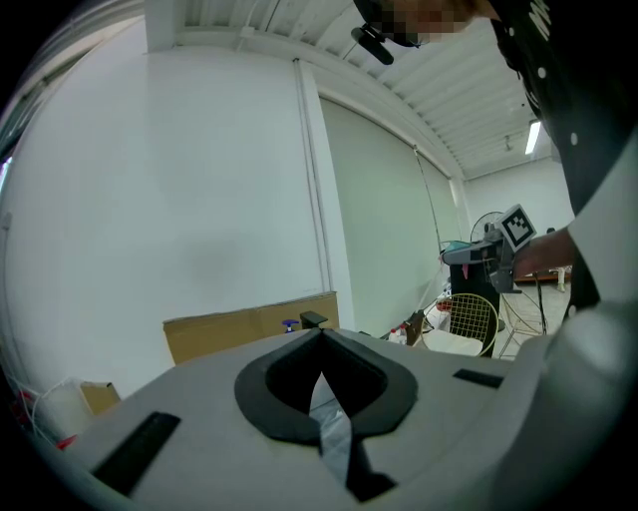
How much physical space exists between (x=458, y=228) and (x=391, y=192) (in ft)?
8.001

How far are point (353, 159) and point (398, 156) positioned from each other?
0.828 m

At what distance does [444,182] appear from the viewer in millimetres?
2267

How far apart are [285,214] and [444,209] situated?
2.634 meters

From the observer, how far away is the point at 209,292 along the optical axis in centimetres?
42.0

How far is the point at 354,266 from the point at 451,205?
2884 mm

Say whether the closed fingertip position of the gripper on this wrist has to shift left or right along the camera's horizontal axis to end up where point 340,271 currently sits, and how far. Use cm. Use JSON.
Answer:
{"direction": "right", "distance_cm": 7.9}

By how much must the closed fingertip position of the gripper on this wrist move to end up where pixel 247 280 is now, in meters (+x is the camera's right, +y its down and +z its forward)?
(-0.256, 0.042, 0.374)

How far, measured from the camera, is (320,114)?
2.263 feet

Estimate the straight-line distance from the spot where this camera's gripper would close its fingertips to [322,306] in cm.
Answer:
49.6

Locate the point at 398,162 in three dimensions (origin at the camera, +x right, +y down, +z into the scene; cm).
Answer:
(85.0, -99.1, 138.3)

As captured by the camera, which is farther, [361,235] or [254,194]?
[361,235]

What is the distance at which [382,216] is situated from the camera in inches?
43.60

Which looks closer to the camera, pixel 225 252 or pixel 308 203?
pixel 225 252

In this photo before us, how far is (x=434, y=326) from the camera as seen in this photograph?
1129 millimetres

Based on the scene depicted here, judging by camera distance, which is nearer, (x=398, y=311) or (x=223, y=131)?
(x=223, y=131)

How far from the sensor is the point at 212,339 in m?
0.392

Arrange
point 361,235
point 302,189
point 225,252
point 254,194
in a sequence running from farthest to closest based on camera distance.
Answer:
point 361,235 → point 302,189 → point 254,194 → point 225,252

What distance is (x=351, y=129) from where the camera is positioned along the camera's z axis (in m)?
1.071

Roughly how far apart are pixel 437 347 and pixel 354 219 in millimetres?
1081

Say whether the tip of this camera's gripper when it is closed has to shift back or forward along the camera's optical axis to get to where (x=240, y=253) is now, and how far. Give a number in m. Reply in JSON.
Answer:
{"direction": "forward", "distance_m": 0.372}

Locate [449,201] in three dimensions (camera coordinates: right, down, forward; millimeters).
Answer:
(2434, -986, 2244)

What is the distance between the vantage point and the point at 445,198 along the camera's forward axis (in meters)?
2.124

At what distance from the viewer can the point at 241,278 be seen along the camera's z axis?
1.559ft

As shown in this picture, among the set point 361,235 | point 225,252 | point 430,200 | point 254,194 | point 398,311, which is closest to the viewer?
point 225,252

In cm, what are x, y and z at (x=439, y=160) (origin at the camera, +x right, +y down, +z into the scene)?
(212.6, -166.5, 201.6)

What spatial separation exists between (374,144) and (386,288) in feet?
4.301
